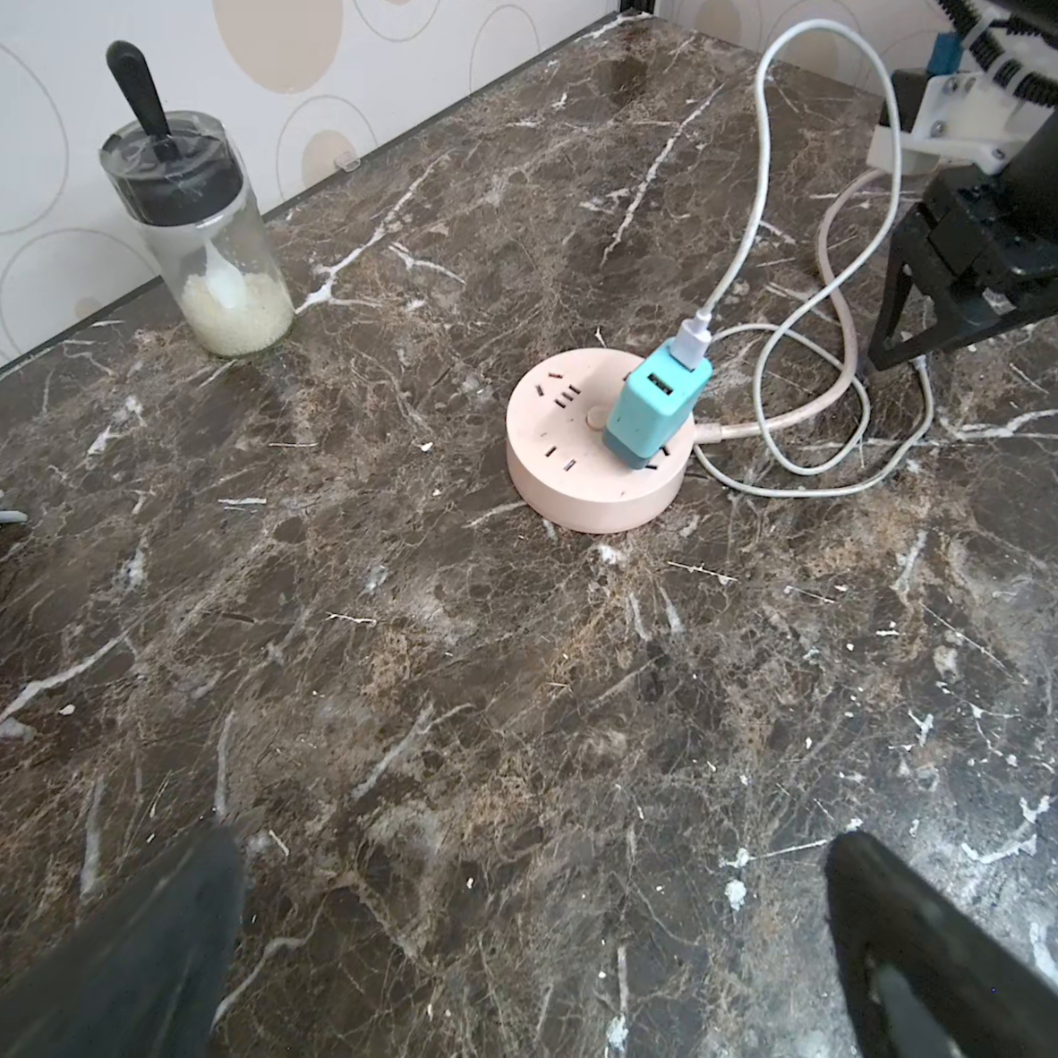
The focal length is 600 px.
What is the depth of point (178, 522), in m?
0.325
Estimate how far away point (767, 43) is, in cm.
64.2
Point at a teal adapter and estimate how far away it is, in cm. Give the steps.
Location: (663, 388)
Edges: (616, 456), (681, 363)
Apparent span = sqrt((681 - 616)^2 + (456 - 363)^2) = 113 px
Actual span: about 5.1 cm
Depth = focal length * actual span / apparent span = 600 * 5.1 / 113 = 27.1 cm
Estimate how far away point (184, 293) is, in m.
0.357
